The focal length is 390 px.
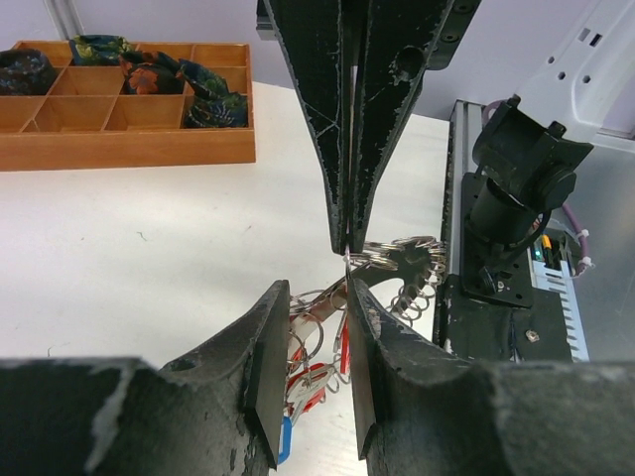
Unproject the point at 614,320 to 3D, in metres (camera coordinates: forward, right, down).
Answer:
(0.374, 0.285, 0.082)

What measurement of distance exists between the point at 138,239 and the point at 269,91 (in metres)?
0.349

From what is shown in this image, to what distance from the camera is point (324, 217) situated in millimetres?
444

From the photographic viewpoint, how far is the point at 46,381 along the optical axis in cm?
3.3

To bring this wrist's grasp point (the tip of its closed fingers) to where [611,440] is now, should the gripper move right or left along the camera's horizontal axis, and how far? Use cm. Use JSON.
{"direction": "right", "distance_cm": 2.5}

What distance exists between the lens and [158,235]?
16.02 inches

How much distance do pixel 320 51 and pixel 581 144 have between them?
30.6cm

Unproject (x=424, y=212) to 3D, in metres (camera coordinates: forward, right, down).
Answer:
(0.464, 0.121, -0.030)

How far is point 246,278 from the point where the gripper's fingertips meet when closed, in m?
0.243

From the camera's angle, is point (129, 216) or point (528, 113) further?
point (129, 216)

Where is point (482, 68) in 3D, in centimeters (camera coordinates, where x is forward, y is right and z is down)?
(61.3, 25.4, -26.9)

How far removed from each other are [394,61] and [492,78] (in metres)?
0.616

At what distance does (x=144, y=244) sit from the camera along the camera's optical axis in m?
0.397

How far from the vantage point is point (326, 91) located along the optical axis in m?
0.110

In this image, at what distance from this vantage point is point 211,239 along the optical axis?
41.0cm

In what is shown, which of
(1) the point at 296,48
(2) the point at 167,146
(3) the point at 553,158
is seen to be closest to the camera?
(1) the point at 296,48

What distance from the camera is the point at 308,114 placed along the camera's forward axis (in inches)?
4.60

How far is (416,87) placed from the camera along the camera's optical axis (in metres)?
0.108

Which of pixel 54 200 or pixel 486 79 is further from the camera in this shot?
pixel 486 79

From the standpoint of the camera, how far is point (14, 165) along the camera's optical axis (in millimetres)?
451

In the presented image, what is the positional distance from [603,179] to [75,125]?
72.3 centimetres

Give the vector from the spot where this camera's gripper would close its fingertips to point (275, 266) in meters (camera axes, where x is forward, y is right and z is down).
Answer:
(0.243, -0.046, 0.010)

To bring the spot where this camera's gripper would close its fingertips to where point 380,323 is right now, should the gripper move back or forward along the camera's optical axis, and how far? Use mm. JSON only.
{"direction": "back", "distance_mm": 50}

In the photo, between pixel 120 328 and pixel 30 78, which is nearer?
pixel 120 328

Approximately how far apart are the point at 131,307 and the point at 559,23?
66.3cm

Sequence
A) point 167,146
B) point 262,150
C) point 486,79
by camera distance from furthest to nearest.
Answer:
point 486,79
point 262,150
point 167,146

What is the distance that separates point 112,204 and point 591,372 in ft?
1.574
